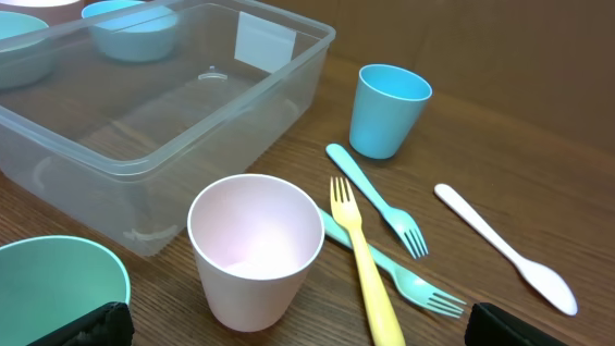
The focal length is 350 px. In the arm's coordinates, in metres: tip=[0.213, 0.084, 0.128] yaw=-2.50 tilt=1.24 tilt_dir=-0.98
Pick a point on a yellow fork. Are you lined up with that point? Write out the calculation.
Yellow fork: at (385, 330)
Where the gripper would land if it went straight down: below the image
Gap right in the image ≈ 0.084 m
Gap up in the image ≈ 0.064 m
Image right, in the arm's axes = (cos(yaw), sin(yaw)) = (cos(-2.50), sin(-2.50)) = (-0.801, -0.598)
Image up, in the arm's axes = (-sin(yaw), cos(yaw)) = (0.598, -0.801)
Move = gap right × image right + gap up × image up = 0.084 × (-0.801, -0.598) + 0.064 × (0.598, -0.801) = (-0.029, -0.101) m
Goal = tip + move = (0.213, 0.084) + (-0.029, -0.101) = (0.184, -0.017) m
Distance to move = √((-0.029)² + (-0.101)²) = 0.105 m
Lined up (within 0.02 m)? 0.105 ≥ 0.02, so no
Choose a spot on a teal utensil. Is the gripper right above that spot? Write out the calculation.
Teal utensil: at (395, 215)
Where the gripper would land if it went straight down: below the image
Gap right in the image ≈ 0.114 m
Gap up in the image ≈ 0.176 m
Image right, in the arm's axes = (cos(yaw), sin(yaw)) = (cos(-2.50), sin(-2.50)) = (-0.801, -0.598)
Image up, in the arm's axes = (-sin(yaw), cos(yaw)) = (0.598, -0.801)
Move = gap right × image right + gap up × image up = 0.114 × (-0.801, -0.598) + 0.176 × (0.598, -0.801) = (0.014, -0.209) m
Goal = tip + move = (0.213, 0.084) + (0.014, -0.209) = (0.227, -0.125) m
Distance to move = √(0.014² + (-0.209)²) = 0.209 m
Lined up (within 0.02 m)? 0.209 ≥ 0.02, so no
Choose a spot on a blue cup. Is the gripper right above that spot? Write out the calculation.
Blue cup: at (378, 104)
Where the gripper would land if it went straight down: below the image
Gap right in the image ≈ 0.093 m
Gap up in the image ≈ 0.267 m
Image right, in the arm's axes = (cos(yaw), sin(yaw)) = (cos(-2.50), sin(-2.50)) = (-0.801, -0.598)
Image up, in the arm's axes = (-sin(yaw), cos(yaw)) = (0.598, -0.801)
Move = gap right × image right + gap up × image up = 0.093 × (-0.801, -0.598) + 0.267 × (0.598, -0.801) = (0.085, -0.269) m
Goal = tip + move = (0.213, 0.084) + (0.085, -0.269) = (0.298, -0.185) m
Distance to move = √(0.085² + (-0.269)²) = 0.282 m
Lined up (within 0.02 m)? 0.282 ≥ 0.02, so no
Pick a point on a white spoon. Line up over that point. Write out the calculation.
White spoon: at (548, 282)
Where the gripper would land if it went straight down: below the image
Gap right in the image ≈ 0.237 m
Gap up in the image ≈ 0.119 m
Image right, in the arm's axes = (cos(yaw), sin(yaw)) = (cos(-2.50), sin(-2.50)) = (-0.801, -0.598)
Image up, in the arm's axes = (-sin(yaw), cos(yaw)) = (0.598, -0.801)
Move = gap right × image right + gap up × image up = 0.237 × (-0.801, -0.598) + 0.119 × (0.598, -0.801) = (-0.119, -0.237) m
Goal = tip + move = (0.213, 0.084) + (-0.119, -0.237) = (0.094, -0.153) m
Distance to move = √((-0.119)² + (-0.237)²) = 0.265 m
Already lined up (within 0.02 m)? 0.265 ≥ 0.02, so no
